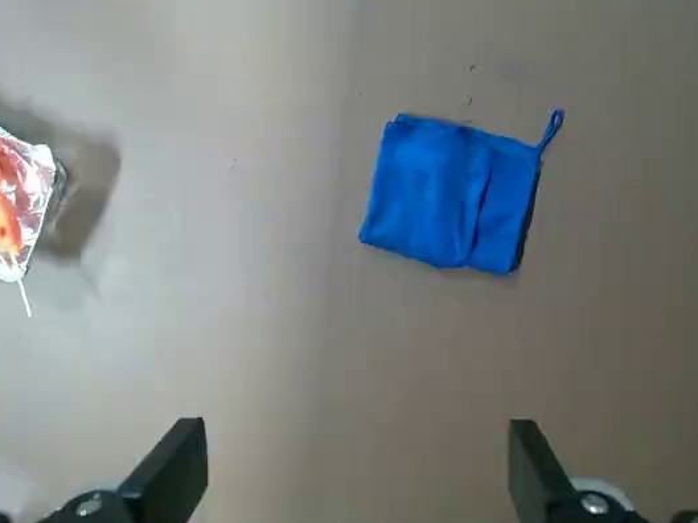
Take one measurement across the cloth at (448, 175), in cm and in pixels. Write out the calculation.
Actual size ≈ 16.9 cm
Endpoints: (378, 159), (533, 196)
Size in the image = √((533 - 378)² + (196 - 159)²) = 159 px
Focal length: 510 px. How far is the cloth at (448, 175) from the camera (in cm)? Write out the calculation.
Depth = focal length · actual size / size in the image = 510 · 16.9 / 159 = 54.2 cm
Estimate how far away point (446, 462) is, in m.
0.59
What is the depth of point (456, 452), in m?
0.59
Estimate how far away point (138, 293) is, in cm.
58.7
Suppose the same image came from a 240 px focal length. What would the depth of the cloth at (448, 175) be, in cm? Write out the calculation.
Depth = focal length · actual size / size in the image = 240 · 16.9 / 159 = 25.5 cm
